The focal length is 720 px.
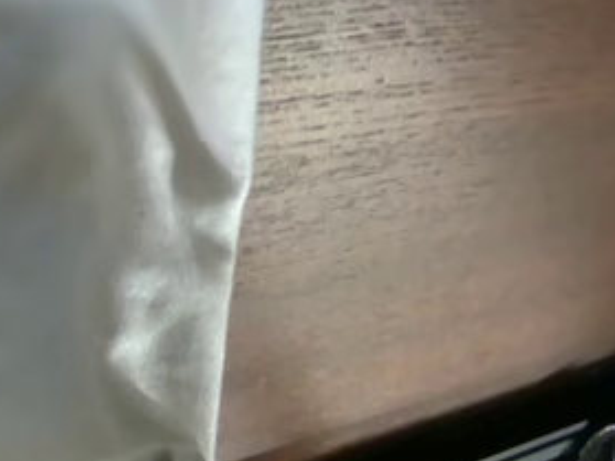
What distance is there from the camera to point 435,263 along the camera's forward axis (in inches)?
8.59

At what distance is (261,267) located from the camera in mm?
180

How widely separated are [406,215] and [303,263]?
3.1 cm

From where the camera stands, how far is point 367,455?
0.911ft

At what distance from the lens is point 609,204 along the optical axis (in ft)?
0.80

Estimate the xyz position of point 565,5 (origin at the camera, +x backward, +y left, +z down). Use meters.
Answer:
(-0.175, -0.058, -0.051)

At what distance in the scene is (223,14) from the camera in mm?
128

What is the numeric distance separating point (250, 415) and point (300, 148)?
3.93 inches

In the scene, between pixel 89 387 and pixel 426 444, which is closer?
pixel 89 387

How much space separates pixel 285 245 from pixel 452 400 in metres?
0.14

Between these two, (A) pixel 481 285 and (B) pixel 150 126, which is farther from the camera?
(A) pixel 481 285

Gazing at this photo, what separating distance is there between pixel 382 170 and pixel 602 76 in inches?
2.61

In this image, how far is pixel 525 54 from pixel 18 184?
120 mm

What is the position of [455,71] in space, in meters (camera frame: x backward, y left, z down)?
(-0.170, -0.033, -0.036)

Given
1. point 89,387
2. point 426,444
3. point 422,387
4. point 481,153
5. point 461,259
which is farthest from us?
point 426,444

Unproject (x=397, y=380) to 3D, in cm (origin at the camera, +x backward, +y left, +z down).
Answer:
(-25.4, -3.0, 5.2)

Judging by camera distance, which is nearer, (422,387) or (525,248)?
(525,248)

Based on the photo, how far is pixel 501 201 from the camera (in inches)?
8.40

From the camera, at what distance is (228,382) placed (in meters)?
0.20

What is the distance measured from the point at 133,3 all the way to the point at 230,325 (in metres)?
0.10

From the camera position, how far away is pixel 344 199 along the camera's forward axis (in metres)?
0.18

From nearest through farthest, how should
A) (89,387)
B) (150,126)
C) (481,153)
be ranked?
(150,126)
(89,387)
(481,153)

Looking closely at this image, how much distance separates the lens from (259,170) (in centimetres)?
15.9
